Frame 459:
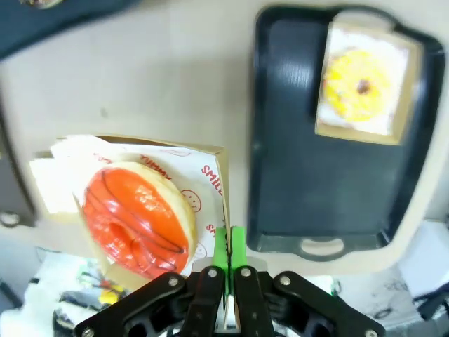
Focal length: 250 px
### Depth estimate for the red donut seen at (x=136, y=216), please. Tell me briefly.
The camera is 5.5 inches from the red donut seen at (x=136, y=216).

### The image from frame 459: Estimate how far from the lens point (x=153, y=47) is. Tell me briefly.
11.7 inches or so.

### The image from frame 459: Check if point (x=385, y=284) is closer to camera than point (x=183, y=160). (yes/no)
no

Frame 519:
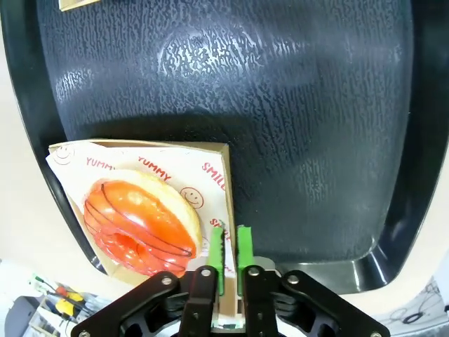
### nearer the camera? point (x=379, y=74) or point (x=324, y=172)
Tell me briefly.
Point (x=379, y=74) is nearer.

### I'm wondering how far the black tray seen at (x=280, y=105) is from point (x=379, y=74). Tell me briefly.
Best guess: 2.4 inches.

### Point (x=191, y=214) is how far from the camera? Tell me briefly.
5.7 inches, roughly.

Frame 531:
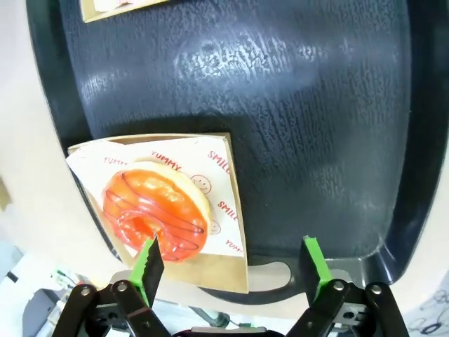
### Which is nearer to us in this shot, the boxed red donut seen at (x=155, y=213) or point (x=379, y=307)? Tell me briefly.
point (x=379, y=307)

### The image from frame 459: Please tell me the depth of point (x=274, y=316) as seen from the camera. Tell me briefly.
Maybe 3.8 inches.

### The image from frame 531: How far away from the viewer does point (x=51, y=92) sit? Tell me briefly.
Looks like 6.6 inches.

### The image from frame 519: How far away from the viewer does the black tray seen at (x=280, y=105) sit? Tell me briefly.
I'd say 5.5 inches.

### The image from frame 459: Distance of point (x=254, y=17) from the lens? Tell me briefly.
Approximately 10.6 inches.

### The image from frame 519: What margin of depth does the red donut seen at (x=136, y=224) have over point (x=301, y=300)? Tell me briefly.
Something like 2.1 inches.

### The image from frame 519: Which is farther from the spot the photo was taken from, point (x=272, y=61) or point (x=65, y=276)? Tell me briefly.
The more distant is point (x=65, y=276).

